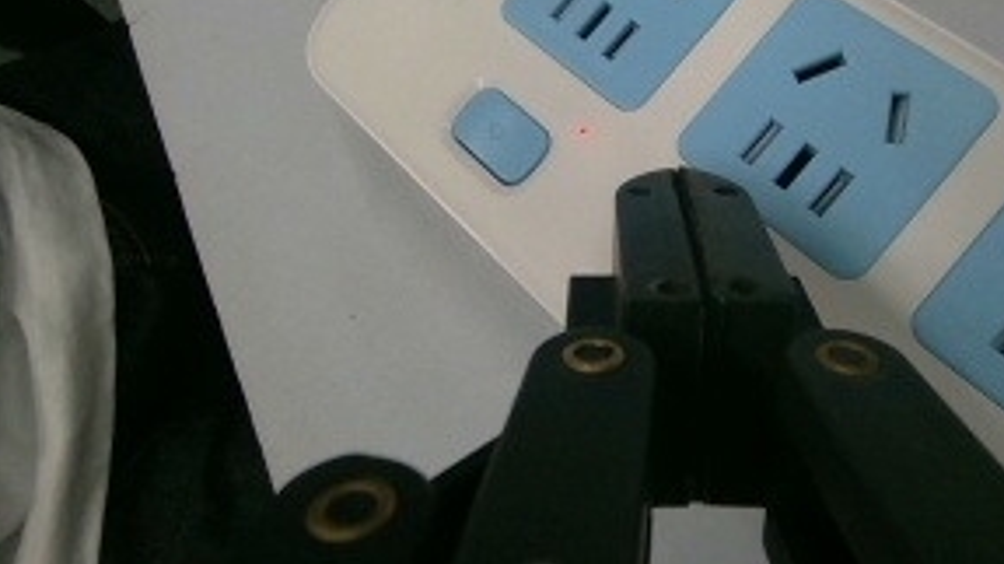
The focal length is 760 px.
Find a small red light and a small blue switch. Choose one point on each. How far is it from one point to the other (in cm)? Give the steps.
Small red light: at (585, 127), depth: about 12.3 cm
Small blue switch: at (498, 134), depth: about 12.8 cm
Gap across the image: about 1.5 cm
Depth gap = 12.8 - 12.3 = 0.5 cm
Total distance = sqrt(gap across the image^2 + depth gap^2) = sqrt(1.5^2 + 0.5^2) = 1.6 cm
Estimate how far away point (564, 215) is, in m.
0.120
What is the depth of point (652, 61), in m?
0.123
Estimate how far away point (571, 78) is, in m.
0.126
